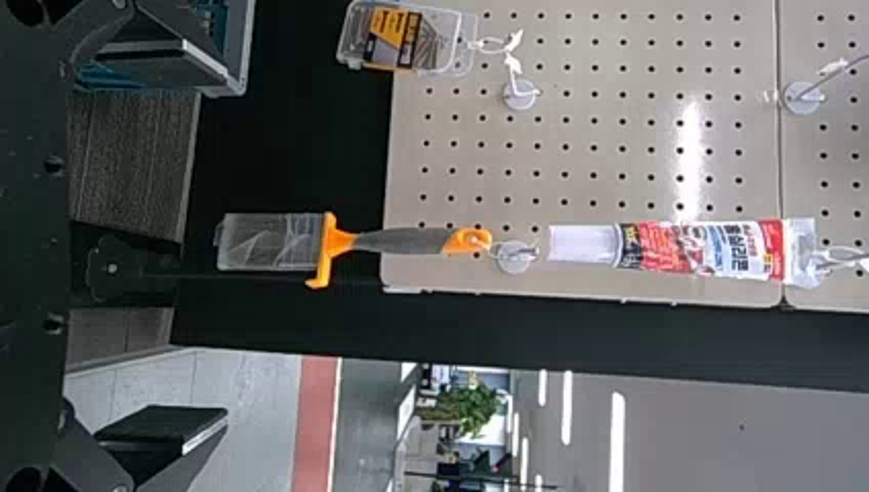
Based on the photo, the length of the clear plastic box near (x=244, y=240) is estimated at 0.093 meters.
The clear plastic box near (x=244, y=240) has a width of 0.049 meters.
